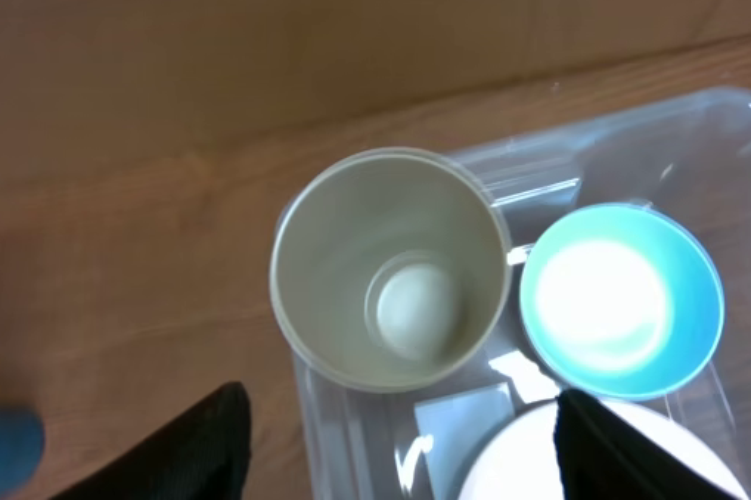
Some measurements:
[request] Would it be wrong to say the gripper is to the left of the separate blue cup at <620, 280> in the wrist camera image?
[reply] no
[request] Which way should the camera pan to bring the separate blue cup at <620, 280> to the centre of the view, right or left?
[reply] right
